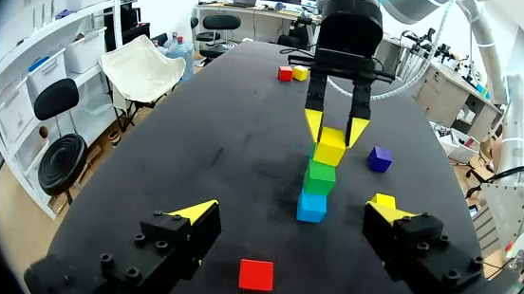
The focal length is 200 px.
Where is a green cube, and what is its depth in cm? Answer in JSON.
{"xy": [321, 178], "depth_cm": 21.5}
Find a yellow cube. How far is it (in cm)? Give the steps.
Pixel: (329, 153)
Opposite edges: (326, 163), (336, 129)
Size in pixels = sqrt((336 - 326)**2 + (163 - 129)**2) = 35 px
Physical size ~ 4.1 cm
Distance from the camera = focal length * physical size / size in pixels = 200 * 4.1 / 35 = 23.4 cm
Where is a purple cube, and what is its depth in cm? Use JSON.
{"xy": [380, 157], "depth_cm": 30.5}
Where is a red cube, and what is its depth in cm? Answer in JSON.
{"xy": [255, 273], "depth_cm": 14.9}
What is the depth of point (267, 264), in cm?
15.9
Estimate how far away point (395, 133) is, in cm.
42.7
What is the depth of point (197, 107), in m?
0.37
